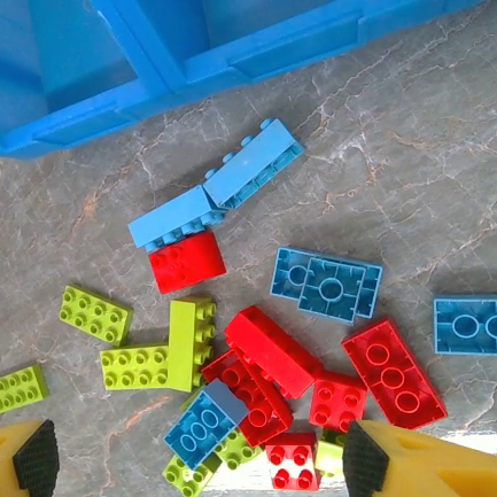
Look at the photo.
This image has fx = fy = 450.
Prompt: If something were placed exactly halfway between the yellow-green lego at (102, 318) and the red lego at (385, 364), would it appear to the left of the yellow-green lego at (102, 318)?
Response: no

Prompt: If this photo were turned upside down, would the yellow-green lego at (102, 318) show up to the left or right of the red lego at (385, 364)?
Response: right

